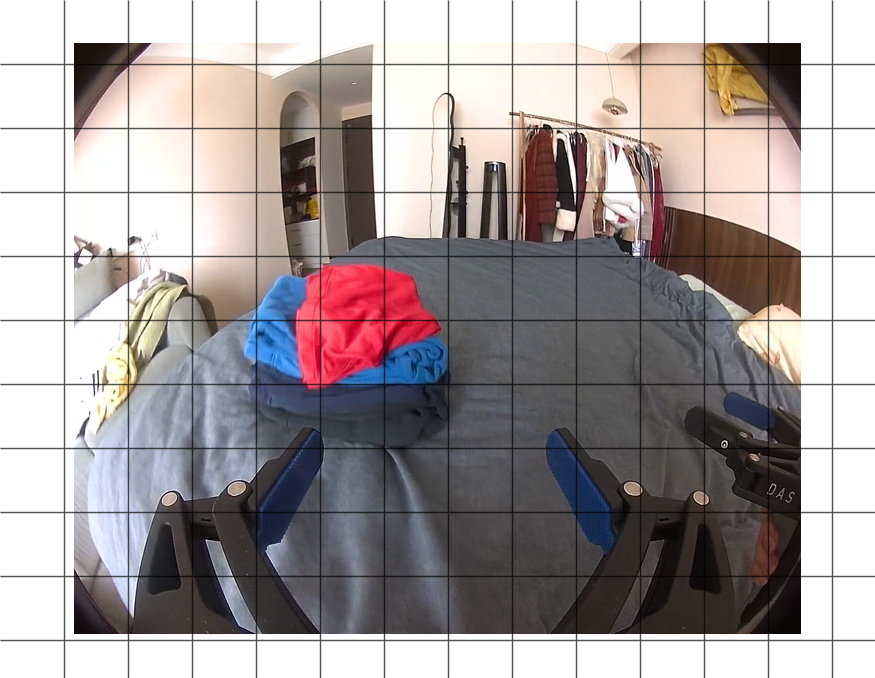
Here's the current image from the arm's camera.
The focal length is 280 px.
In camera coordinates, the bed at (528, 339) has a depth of 0.512 metres.
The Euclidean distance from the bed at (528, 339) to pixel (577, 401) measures 0.183 metres.
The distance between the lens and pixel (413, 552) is 0.172 metres.
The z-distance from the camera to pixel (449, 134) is 1.437 metres.
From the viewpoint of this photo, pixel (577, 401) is 0.357 metres away.
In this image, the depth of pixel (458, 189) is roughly 1.660 metres.
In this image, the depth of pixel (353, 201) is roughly 3.162 metres.
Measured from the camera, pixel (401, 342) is 0.272 metres away.
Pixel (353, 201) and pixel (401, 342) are 3.625 metres apart.
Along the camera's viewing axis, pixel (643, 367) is 0.423 metres out.
